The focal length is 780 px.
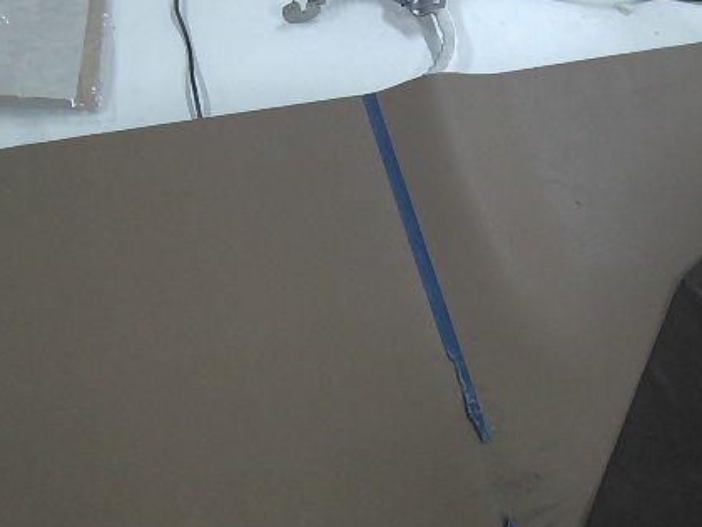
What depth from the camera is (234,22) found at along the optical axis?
0.706 metres

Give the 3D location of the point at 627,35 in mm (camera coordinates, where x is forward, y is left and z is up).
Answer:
(743, -267, 220)

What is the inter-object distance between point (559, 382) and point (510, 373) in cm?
3.1

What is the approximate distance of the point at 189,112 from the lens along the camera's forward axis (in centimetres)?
66.1

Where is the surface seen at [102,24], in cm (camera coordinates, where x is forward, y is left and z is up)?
(68.8, 21.2, 20.5)

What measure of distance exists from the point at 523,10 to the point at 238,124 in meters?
0.351

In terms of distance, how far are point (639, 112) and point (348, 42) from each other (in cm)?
26.9

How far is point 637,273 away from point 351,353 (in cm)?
20.4

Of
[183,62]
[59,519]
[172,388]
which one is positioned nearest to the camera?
[59,519]

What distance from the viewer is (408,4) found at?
70.8 cm

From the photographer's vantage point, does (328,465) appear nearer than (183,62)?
Yes

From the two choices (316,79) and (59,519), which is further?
(316,79)

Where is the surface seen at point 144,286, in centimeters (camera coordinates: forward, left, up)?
(48.4, 12.6, -1.4)

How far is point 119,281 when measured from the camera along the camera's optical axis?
483 mm

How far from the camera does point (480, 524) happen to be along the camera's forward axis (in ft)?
1.441

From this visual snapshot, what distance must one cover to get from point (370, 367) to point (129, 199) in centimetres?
18.7

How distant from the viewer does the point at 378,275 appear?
1.640ft

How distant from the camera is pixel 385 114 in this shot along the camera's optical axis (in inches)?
21.71

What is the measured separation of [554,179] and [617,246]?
0.211 ft

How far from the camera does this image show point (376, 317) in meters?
0.488

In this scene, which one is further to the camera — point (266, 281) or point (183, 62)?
point (183, 62)

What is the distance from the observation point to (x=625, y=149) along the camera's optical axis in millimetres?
558

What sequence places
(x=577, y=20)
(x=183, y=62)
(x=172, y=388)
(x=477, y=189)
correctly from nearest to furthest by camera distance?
(x=172, y=388)
(x=477, y=189)
(x=183, y=62)
(x=577, y=20)
